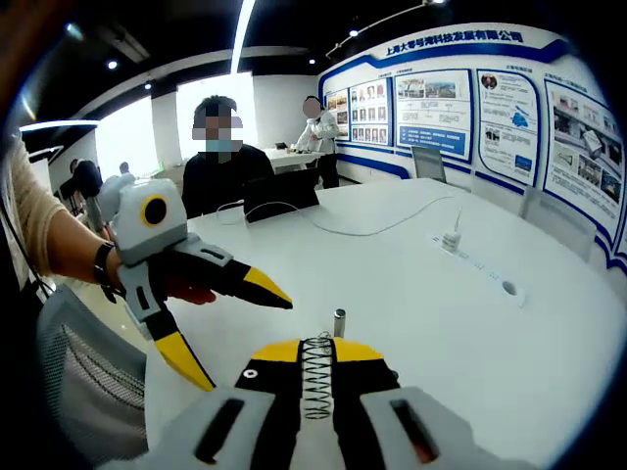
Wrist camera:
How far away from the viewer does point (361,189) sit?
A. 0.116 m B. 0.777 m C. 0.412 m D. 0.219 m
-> B
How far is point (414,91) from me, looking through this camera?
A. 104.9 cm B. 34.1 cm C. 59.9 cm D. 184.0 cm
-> D
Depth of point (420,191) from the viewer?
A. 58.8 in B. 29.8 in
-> B
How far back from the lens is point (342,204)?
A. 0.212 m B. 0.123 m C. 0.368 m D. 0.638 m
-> D
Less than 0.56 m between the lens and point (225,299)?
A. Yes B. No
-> A
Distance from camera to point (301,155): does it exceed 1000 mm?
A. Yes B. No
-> A
